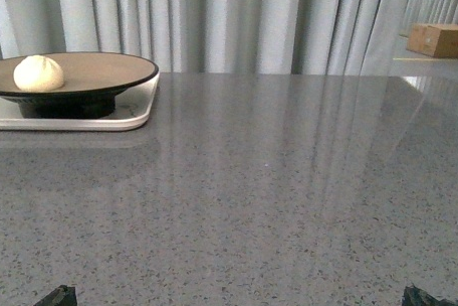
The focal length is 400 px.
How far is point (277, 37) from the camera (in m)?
0.688
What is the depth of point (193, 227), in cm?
27.9
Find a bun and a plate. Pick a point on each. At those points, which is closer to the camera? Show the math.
Bun: at (37, 73), depth ≈ 47.1 cm
Plate: at (113, 66), depth ≈ 56.1 cm
Depths: 47.1 < 56.1
Closer: bun
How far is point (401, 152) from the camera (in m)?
0.409
